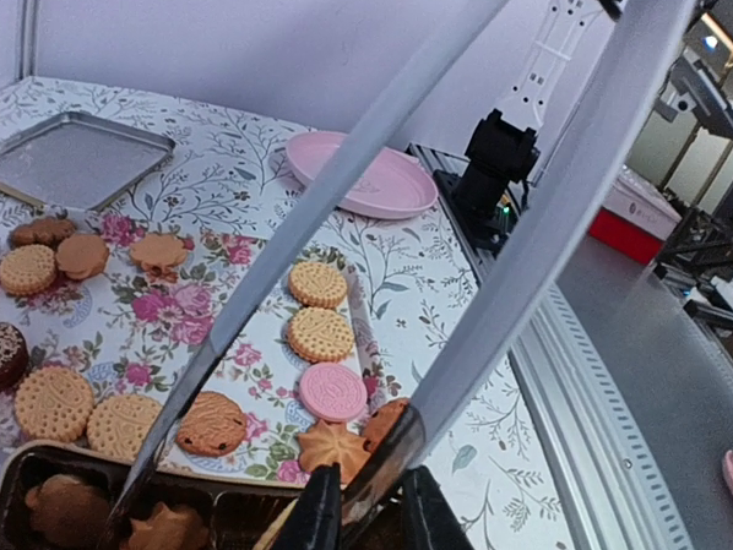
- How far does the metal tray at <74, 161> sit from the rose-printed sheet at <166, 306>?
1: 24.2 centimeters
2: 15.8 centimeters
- 1
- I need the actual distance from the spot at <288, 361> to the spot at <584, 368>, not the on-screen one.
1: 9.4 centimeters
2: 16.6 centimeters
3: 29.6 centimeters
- 3
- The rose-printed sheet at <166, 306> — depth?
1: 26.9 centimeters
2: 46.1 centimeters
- 1
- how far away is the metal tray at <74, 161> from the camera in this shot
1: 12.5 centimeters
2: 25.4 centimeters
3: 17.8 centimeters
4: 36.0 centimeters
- 4
